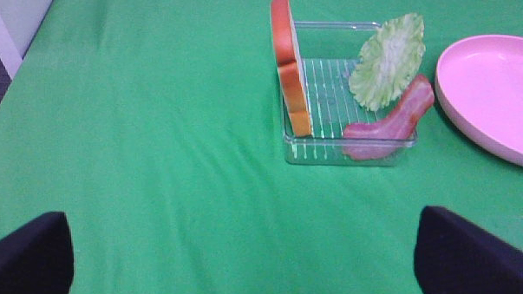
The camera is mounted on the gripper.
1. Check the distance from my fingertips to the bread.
~12.4 in.
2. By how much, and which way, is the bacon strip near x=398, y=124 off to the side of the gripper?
Right by 6.6 in.
